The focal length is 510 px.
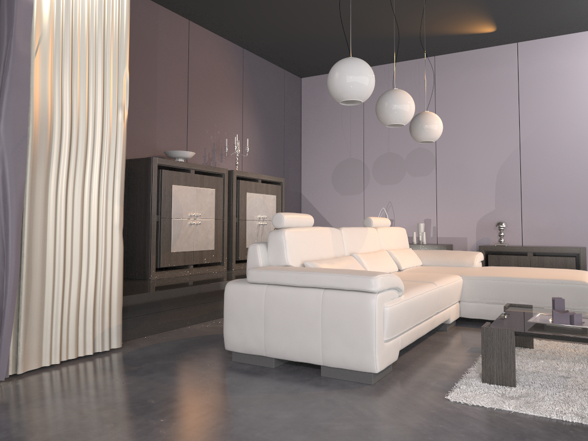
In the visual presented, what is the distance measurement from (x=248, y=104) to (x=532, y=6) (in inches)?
132

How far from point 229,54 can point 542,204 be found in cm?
409

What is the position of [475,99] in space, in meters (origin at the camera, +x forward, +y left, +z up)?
(6.37, -2.27, 1.21)

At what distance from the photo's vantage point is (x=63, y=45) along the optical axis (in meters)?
2.88

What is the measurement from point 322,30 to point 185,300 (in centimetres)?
348

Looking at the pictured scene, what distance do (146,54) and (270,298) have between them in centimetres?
322

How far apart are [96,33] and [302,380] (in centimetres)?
233

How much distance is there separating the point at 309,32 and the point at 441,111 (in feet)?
6.65

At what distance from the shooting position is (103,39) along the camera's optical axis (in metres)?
3.12

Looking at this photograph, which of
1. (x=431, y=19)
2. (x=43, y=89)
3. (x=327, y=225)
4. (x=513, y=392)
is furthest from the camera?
(x=327, y=225)

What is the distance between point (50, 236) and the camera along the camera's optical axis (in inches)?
109

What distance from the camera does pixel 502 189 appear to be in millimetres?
6147

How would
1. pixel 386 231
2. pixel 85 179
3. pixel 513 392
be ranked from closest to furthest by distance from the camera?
pixel 513 392 → pixel 85 179 → pixel 386 231

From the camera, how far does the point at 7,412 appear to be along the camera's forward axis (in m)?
2.09

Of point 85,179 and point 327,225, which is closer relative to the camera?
point 85,179

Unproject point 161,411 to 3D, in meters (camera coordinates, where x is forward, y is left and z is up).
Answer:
(2.11, 0.55, -0.90)

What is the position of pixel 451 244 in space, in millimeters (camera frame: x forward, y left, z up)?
(6305, -1954, -614)

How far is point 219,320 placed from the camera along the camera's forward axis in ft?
13.7

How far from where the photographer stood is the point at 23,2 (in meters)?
2.51

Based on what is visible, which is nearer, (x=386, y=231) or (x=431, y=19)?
(x=386, y=231)

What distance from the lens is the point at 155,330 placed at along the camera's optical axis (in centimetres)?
362

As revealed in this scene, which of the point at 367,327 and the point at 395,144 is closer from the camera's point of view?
the point at 367,327

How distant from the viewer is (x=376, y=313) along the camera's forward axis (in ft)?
8.07
